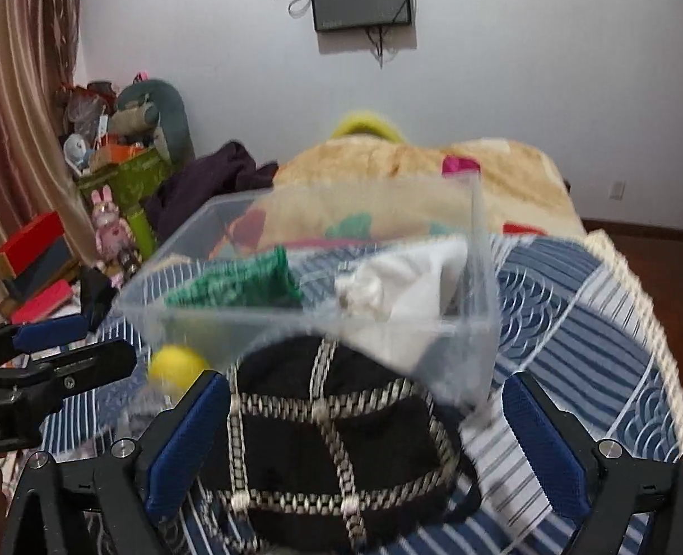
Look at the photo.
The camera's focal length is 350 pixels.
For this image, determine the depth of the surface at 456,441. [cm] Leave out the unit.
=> 13.8
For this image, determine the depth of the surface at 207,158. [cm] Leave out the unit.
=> 81.2
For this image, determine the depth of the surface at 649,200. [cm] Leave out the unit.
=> 124.5
